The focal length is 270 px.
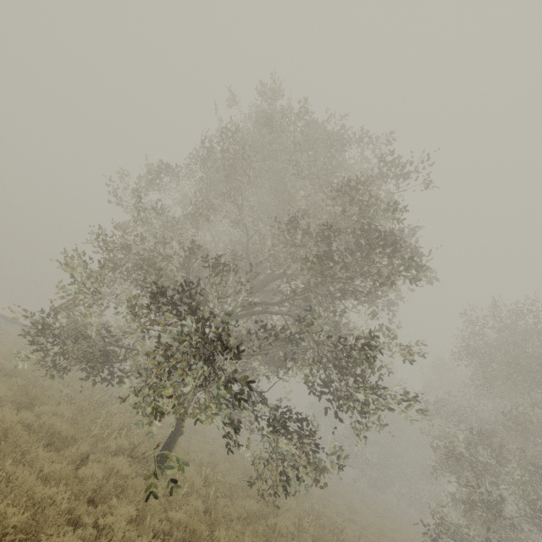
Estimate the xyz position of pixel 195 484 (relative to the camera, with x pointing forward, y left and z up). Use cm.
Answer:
(838, 234, -661)

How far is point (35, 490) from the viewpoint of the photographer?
4.32 metres

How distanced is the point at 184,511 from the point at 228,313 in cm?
502

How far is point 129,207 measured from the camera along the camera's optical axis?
9195 mm

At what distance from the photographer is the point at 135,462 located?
318 inches

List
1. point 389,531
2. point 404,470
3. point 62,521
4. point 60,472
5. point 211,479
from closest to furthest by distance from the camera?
point 62,521 → point 60,472 → point 211,479 → point 389,531 → point 404,470

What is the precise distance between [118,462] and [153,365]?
3.23 meters

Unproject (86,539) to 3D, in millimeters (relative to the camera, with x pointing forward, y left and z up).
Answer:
(4617, 3138, -4581)

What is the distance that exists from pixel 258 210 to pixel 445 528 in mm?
16726

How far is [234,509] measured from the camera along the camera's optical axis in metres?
8.48

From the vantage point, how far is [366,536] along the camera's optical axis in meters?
13.3

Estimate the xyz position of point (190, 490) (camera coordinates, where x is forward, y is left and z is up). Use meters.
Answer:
(7.57, 2.26, -6.14)

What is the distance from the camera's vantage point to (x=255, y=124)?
441 inches

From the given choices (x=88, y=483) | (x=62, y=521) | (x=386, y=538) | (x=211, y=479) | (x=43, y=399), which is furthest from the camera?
(x=386, y=538)

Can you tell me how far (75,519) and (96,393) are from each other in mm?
8006

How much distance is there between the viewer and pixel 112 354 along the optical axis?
9.74 m

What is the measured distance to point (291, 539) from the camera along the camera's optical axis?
30.5 ft

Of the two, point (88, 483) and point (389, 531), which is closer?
point (88, 483)

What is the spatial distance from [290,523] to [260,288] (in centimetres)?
877

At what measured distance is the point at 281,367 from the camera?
40.0 feet

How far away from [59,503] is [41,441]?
9.91 ft

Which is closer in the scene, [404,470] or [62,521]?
[62,521]

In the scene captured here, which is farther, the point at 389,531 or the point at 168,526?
the point at 389,531
